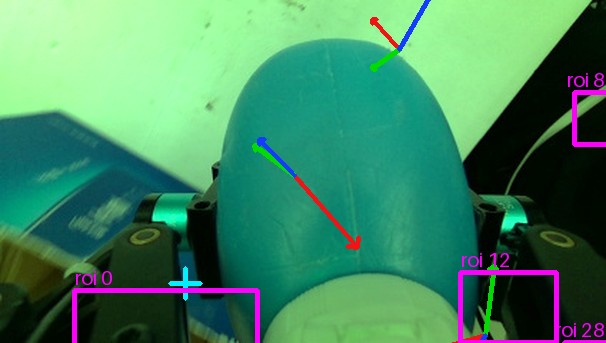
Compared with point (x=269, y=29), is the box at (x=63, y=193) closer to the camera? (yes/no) yes
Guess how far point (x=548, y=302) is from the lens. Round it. 6cm
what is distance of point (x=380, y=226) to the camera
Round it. 6cm
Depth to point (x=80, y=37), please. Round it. 30cm
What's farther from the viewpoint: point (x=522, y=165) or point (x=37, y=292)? point (x=522, y=165)
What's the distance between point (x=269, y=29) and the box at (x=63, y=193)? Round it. 22cm
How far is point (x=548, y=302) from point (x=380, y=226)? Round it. 3cm
